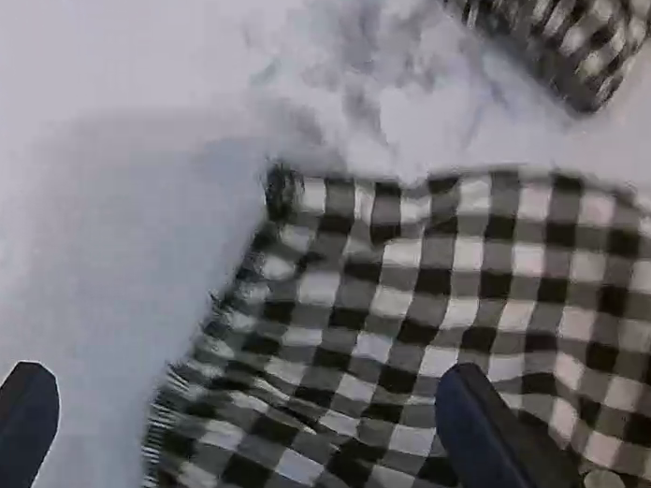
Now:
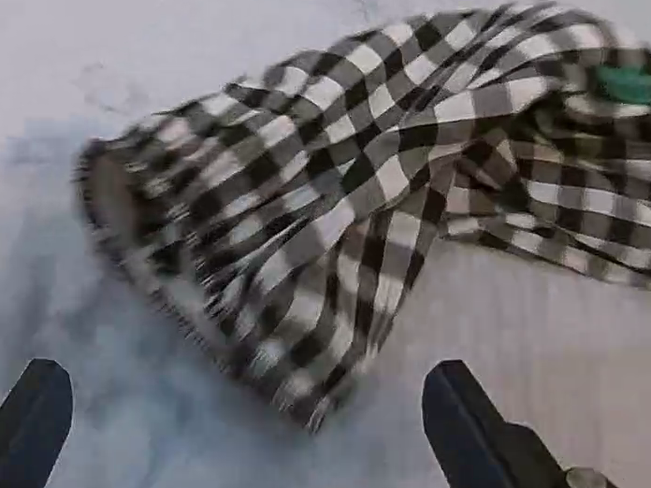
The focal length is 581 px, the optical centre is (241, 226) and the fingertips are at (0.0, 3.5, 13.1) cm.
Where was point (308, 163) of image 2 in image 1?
out of view
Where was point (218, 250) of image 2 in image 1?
out of view
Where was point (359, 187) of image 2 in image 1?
out of view
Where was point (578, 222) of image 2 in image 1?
out of view
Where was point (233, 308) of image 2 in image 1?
[543, 16]
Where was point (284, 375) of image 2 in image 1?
[584, 54]
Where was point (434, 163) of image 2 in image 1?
out of view
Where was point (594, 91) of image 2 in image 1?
out of view
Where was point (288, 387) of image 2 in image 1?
[585, 65]
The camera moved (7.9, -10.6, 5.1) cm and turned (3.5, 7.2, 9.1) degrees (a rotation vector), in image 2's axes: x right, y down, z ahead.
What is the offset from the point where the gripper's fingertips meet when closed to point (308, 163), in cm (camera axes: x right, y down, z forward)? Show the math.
Match in image 1: out of view, so can't triangulate
Estimated depth ≈ 16.1 cm
Right of the camera = (x − centre x) × depth / focal length = (308 − 241) × 16.1 / 581 = 1.9 cm
Down from the camera = (y − centre y) × depth / focal length = (163 − 226) × 16.1 / 581 = -1.7 cm
Offset = (right, down, depth) − fingertips = (1.9, -1.7, 16.1) − (0.0, 3.5, 13.1) = (1.9, -5.2, 3.0) cm
If I closed now, would that point be between the fingertips? no
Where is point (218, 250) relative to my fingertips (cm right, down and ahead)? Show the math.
Match in image 1: out of view, so can't triangulate
Estimated depth ≈ 15.7 cm
Right of the camera = (x − centre x) × depth / focal length = (218 − 241) × 15.7 / 581 = -0.6 cm
Down from the camera = (y − centre y) × depth / focal length = (250 − 226) × 15.7 / 581 = 0.6 cm
Offset = (right, down, depth) − fingertips = (-0.6, 0.6, 15.7) − (0.0, 3.5, 13.1) = (-0.6, -2.9, 2.6) cm
If I closed now, would that point be between the fingertips? no
